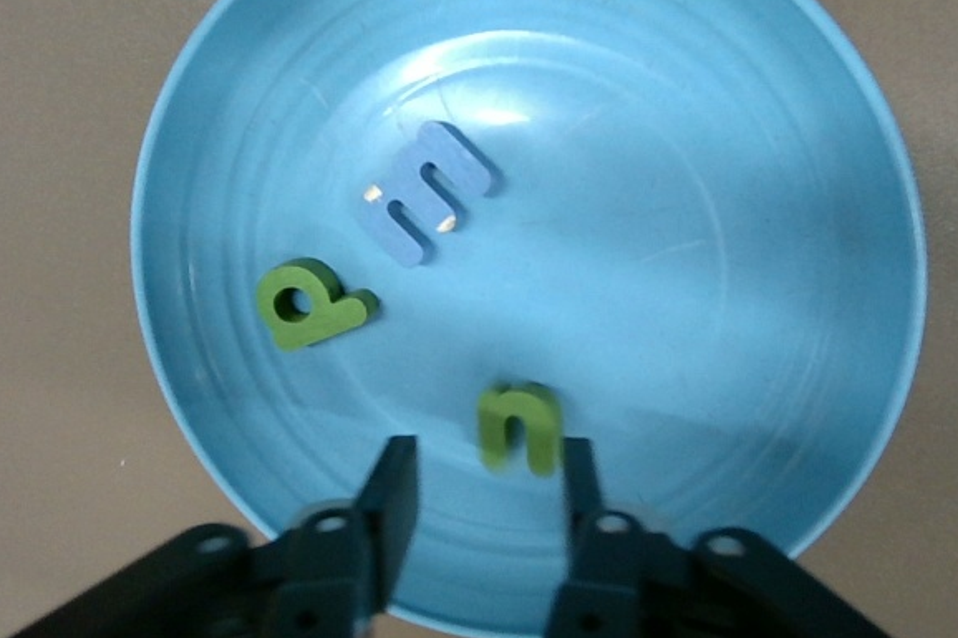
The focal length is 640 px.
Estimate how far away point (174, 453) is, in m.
0.216
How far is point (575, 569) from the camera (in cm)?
10.0
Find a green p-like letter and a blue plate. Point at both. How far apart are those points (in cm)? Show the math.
Green p-like letter: pixel (312, 305), depth: about 18.4 cm
Blue plate: pixel (738, 181), depth: about 16.5 cm
Offset in the image plane: about 12.0 cm
Depth offset = 18.4 - 16.5 = 1.9 cm
Distance = sqrt(offset in the image plane^2 + depth offset^2) = sqrt(12.0^2 + 1.9^2) = 12.1 cm
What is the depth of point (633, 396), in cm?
18.4
